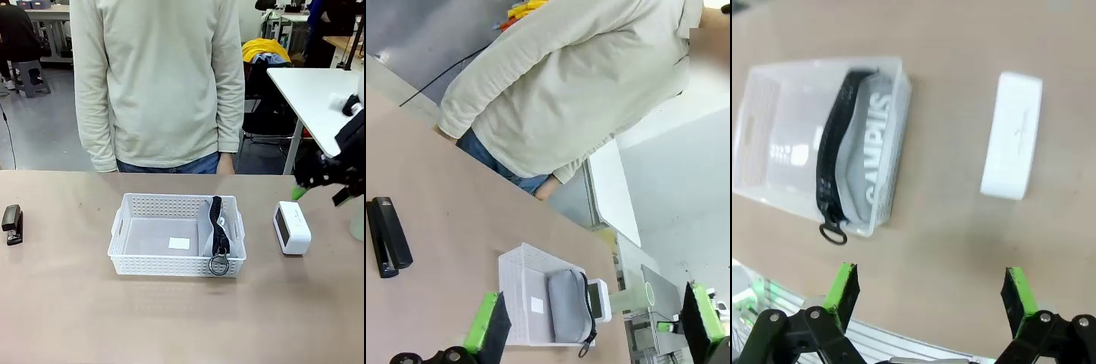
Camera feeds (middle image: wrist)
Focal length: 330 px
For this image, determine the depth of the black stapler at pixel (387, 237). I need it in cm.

44.2 centimeters

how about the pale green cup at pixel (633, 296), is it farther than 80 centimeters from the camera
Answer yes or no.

yes

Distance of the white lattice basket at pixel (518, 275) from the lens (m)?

0.655 meters

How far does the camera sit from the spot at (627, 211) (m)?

1.764 meters

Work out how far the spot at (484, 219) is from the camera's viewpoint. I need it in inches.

27.9 inches

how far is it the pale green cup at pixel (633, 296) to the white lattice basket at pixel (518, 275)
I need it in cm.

59.4 centimeters

